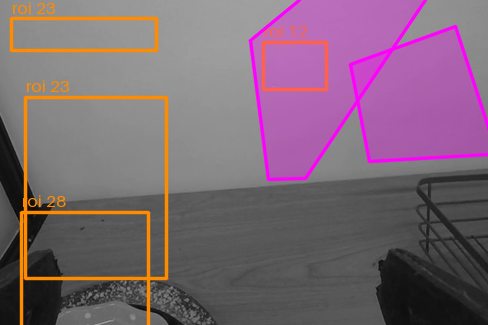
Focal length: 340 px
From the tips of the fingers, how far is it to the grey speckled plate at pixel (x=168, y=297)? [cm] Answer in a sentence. From the fingertips, the distance to the grey speckled plate at pixel (x=168, y=297) comes to 36.4 centimeters.
